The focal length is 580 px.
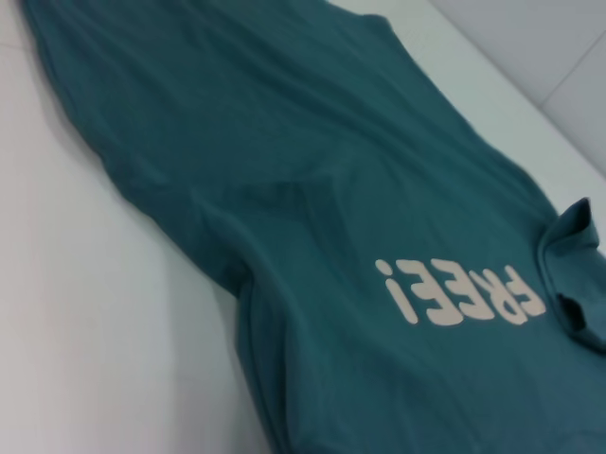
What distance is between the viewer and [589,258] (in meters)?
0.571

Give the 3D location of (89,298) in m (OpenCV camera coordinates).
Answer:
(-0.088, 0.029, 0.247)

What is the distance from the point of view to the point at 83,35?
1.260ft

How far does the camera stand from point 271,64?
518mm

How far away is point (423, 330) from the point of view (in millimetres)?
351

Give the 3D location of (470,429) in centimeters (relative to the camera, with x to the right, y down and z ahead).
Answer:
(9.2, 10.6, 30.9)

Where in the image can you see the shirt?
[330, 188]

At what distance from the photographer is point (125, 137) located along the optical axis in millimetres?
330

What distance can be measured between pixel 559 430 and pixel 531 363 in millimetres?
50

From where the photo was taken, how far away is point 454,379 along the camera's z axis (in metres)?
0.333

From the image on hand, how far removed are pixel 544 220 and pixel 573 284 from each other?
0.285 ft

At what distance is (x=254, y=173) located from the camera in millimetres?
377

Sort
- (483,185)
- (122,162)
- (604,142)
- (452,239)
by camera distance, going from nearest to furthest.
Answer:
(122,162)
(452,239)
(483,185)
(604,142)

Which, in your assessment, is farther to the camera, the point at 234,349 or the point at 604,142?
the point at 604,142

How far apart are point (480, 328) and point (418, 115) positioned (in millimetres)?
306

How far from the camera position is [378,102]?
585 millimetres

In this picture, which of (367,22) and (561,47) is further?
(561,47)

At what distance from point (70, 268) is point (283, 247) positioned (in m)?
0.120
